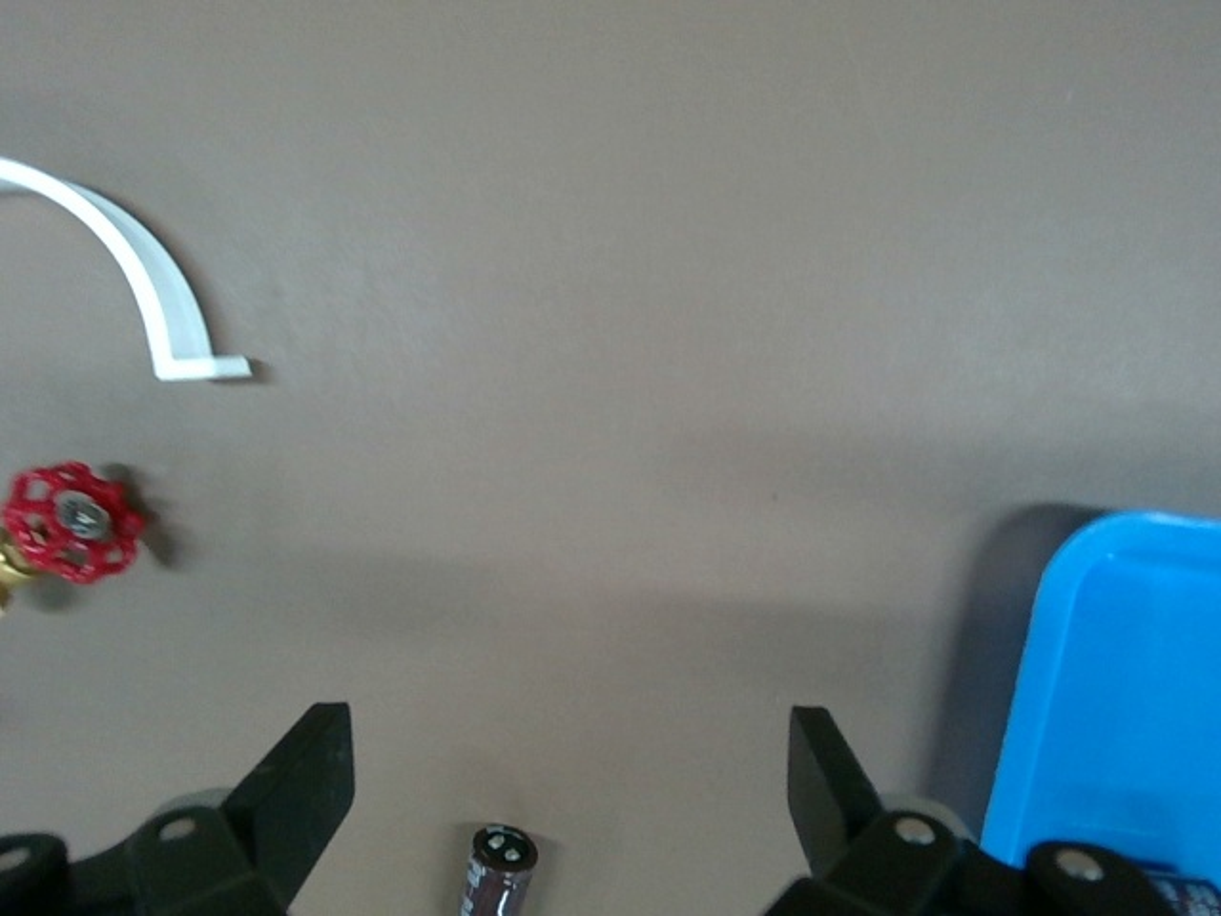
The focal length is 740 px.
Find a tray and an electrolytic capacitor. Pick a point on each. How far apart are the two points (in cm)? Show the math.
Tray: at (1126, 708), depth ≈ 31.8 cm
Electrolytic capacitor: at (498, 876), depth ≈ 30.6 cm
Offset across the image ≈ 27.8 cm
Depth offset = 31.8 - 30.6 = 1.2 cm
Straight-line distance = sqrt(offset across the image^2 + depth offset^2) = sqrt(27.8^2 + 1.2^2) = 27.8 cm
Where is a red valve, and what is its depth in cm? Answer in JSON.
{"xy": [71, 521], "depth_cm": 28.5}
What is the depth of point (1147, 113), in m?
0.292
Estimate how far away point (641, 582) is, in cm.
31.9
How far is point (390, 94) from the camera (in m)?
0.298
